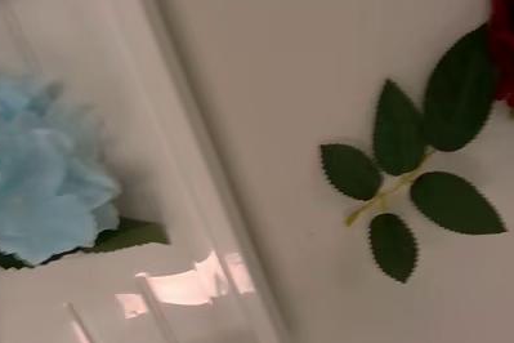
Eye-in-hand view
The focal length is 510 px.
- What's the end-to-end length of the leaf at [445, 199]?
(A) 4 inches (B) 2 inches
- B
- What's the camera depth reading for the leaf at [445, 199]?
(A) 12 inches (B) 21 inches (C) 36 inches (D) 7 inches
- A
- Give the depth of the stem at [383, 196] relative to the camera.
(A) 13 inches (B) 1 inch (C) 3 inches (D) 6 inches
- A
